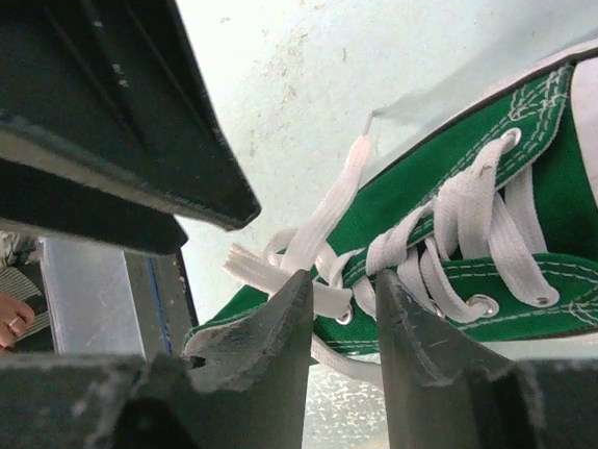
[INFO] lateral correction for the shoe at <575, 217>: right
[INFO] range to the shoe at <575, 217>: 123 mm
